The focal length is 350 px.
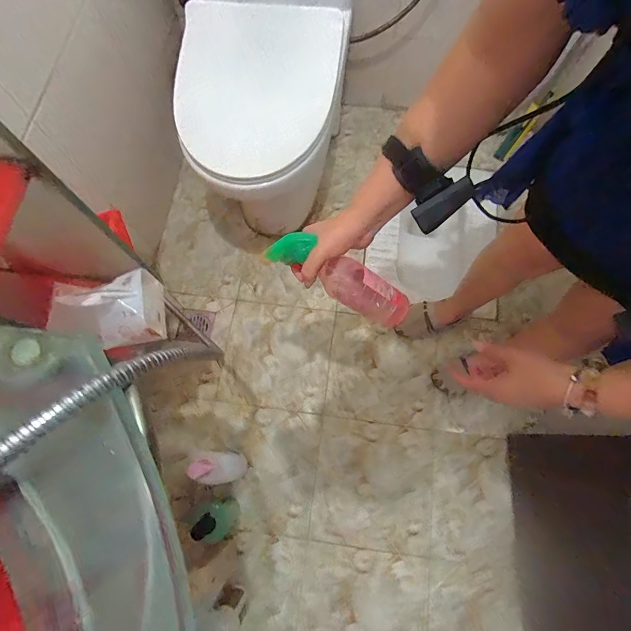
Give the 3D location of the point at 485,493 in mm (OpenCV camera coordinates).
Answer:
(429, 451, 863)

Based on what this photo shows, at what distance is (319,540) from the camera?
0.850m

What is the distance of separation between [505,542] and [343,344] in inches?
24.88

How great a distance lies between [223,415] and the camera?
961mm

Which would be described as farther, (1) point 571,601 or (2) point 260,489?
(2) point 260,489

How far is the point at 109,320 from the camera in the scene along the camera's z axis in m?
0.476

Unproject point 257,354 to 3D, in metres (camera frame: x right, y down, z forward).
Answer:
(-0.164, 0.113, 1.004)

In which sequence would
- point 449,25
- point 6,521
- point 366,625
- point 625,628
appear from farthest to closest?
point 449,25 → point 366,625 → point 625,628 → point 6,521

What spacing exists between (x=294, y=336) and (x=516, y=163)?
665 mm

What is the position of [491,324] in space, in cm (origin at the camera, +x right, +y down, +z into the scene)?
(51.0, 2.8, 100.9)

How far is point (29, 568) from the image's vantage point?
0.212 meters

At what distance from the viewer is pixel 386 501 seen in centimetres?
86.8

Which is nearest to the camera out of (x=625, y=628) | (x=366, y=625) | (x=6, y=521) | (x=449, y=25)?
(x=6, y=521)

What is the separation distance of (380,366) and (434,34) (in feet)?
3.221

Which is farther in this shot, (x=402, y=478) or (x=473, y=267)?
(x=402, y=478)

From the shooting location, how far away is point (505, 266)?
694 millimetres

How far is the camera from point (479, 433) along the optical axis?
921 mm

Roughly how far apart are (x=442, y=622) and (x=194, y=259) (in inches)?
46.73

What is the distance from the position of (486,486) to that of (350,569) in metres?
0.395

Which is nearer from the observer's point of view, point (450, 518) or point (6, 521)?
point (6, 521)

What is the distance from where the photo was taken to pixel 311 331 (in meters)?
1.027

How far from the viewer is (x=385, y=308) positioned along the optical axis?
0.524 metres

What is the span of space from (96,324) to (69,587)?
34.1cm
